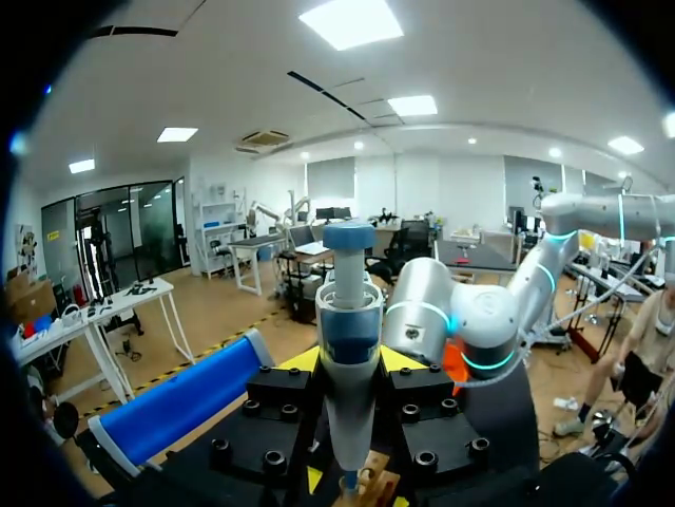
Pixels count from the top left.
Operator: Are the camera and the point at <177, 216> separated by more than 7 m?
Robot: no
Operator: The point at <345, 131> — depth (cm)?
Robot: 360.7 cm
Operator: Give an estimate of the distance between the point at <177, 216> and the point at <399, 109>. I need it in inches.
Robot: 217.8 in
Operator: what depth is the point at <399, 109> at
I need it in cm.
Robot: 249.8 cm
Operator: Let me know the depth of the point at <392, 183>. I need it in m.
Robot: 5.117 m
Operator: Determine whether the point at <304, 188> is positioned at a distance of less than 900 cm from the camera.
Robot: yes
